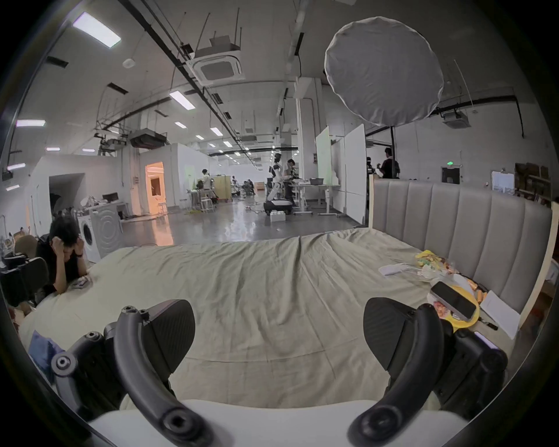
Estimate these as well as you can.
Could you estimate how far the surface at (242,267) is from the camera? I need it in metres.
It's about 0.676 metres away.
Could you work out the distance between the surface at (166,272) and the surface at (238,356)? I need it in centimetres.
That's roughly 54.5 centimetres.
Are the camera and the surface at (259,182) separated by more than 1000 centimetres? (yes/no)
no
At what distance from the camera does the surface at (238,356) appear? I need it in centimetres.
That's 27.5 centimetres.
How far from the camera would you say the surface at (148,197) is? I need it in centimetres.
About 564.6 centimetres.
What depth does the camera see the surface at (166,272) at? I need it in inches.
Around 24.2 inches.
